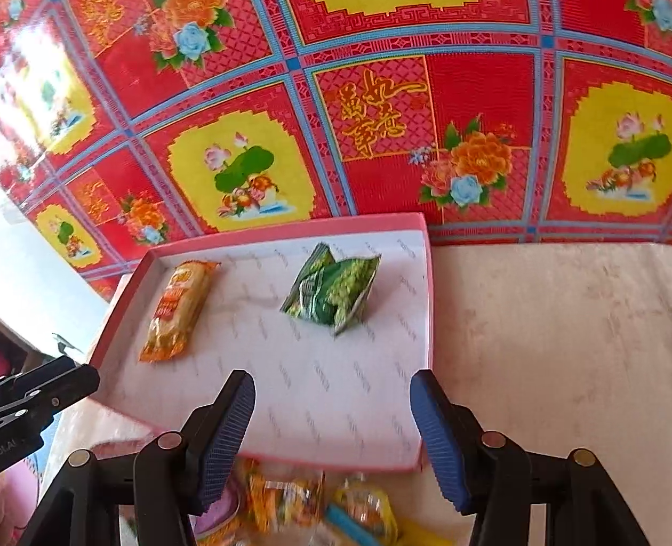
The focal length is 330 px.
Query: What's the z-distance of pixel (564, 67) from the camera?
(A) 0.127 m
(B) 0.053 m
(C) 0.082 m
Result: (A) 0.127 m
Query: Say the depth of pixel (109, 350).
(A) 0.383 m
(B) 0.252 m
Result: (B) 0.252 m
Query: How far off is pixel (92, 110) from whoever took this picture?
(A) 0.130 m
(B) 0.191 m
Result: (B) 0.191 m
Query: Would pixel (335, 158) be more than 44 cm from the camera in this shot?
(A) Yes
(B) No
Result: (B) No
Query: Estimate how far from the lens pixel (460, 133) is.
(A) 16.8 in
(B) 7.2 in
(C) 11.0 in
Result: (B) 7.2 in
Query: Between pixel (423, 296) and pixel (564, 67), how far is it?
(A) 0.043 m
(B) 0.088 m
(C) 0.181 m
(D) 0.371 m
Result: (C) 0.181 m
